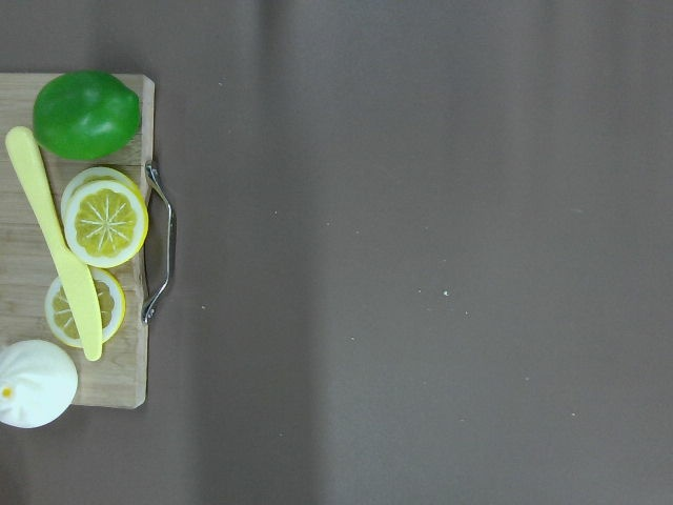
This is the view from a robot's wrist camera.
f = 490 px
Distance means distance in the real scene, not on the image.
Operator: The spot at pixel column 376, row 18 to the spot at pixel column 284, row 243, how far?
Robot: 174 mm.
Operator: Depth estimate for the spot at pixel column 38, row 156, please.
Robot: 343 mm.
Operator: Camera-to-spot at pixel column 284, row 243 range?
Robot: 355 mm.
Operator: How far back from the lens is the spot at pixel column 533, row 407?
Robot: 346 mm.
Operator: What is the true 3D distance from the spot at pixel column 38, row 156 to the spot at pixel column 566, row 224?
Robot: 375 mm.
Operator: Range to the spot at pixel column 223, row 306?
Robot: 359 mm.
